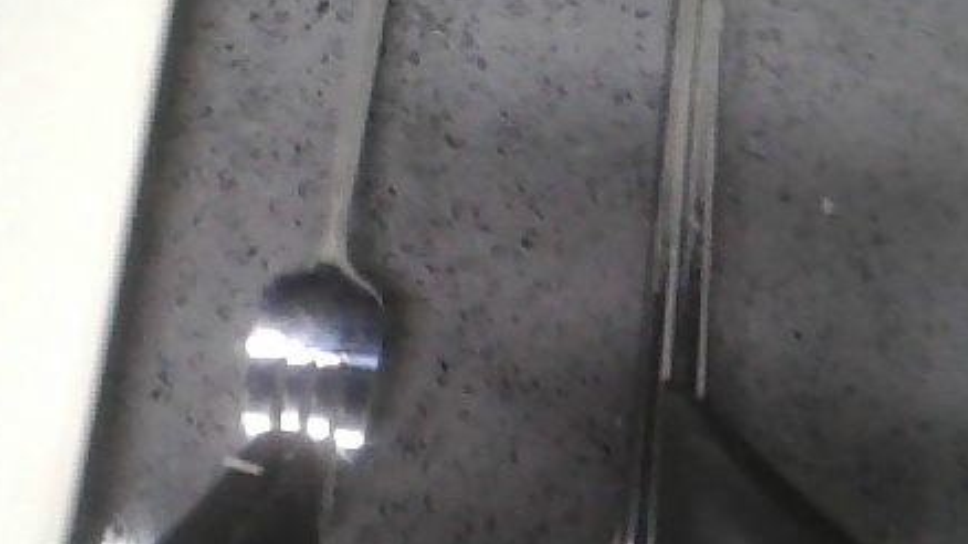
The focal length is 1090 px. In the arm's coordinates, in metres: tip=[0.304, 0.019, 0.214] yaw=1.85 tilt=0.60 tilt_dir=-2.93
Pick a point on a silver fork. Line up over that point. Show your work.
Silver fork: pixel (314, 339)
Going straight down, the gripper lands at: (476, 489)
Gap right in the picture ≈ -0.032 m
Gap up in the picture ≈ 0.028 m
Picture right, in the arm's axes = (cos(yaw), sin(yaw)) = (cos(1.85), sin(1.85)) = (-0.276, 0.961)
Picture up, in the arm's axes = (-sin(yaw), cos(yaw)) = (-0.961, -0.276)
Move = gap right * picture right + gap up * picture up = -0.032 * (-0.276, 0.961) + 0.028 * (-0.961, -0.276) = (-0.018, -0.038) m
Goal = tip + move = (0.304, 0.019) + (-0.018, -0.038) = (0.286, -0.019) m
Length of the move = sqrt((-0.018)^2 + (-0.038)^2) = 0.042 m
Lined up before the move (within 0.02 m)? 0.042 >= 0.02, so no
